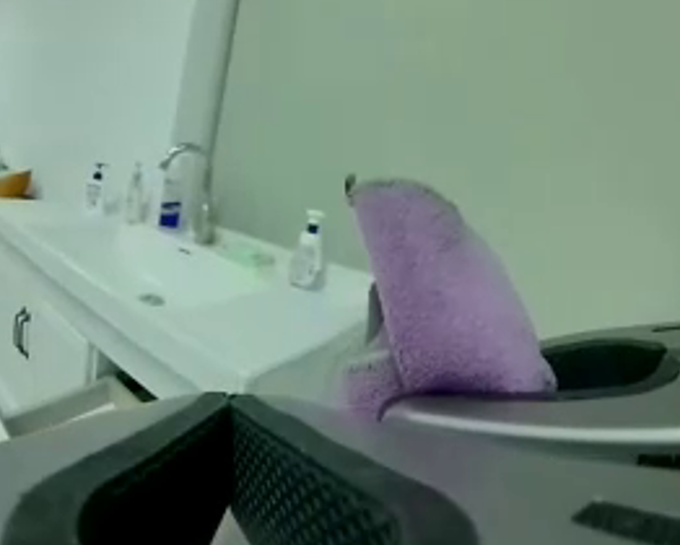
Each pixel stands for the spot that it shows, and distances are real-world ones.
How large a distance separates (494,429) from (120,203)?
4.573ft

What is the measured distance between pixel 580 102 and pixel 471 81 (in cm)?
25.1

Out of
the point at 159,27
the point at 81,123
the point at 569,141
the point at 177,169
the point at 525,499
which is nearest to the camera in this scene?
the point at 525,499

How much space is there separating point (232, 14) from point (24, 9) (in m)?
1.834

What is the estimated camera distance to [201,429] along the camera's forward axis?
0.093 m

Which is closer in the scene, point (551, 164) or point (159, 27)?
point (551, 164)

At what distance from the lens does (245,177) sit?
119.1 centimetres

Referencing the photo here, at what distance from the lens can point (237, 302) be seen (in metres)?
0.659

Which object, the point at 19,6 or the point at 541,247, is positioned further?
the point at 19,6

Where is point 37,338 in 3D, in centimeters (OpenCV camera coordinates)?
(-65.5, 17.7, 71.1)

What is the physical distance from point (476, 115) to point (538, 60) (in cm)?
19.2

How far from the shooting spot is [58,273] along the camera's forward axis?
0.571 m

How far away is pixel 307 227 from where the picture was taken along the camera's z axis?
82.1cm

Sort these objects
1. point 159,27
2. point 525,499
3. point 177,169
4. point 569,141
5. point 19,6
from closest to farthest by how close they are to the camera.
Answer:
1. point 525,499
2. point 569,141
3. point 177,169
4. point 159,27
5. point 19,6

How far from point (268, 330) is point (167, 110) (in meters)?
0.906

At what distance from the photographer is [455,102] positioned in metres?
0.911

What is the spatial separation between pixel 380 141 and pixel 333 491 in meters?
1.007

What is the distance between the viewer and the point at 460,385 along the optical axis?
4.81 inches

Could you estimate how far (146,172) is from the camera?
1149mm

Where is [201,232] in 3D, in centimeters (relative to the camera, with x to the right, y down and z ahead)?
(-35.1, -9.8, 95.8)

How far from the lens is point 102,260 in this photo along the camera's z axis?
995 millimetres

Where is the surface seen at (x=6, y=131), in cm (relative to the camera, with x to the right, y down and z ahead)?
(-201.8, -83.1, 172.8)

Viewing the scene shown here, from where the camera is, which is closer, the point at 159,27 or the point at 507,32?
the point at 507,32
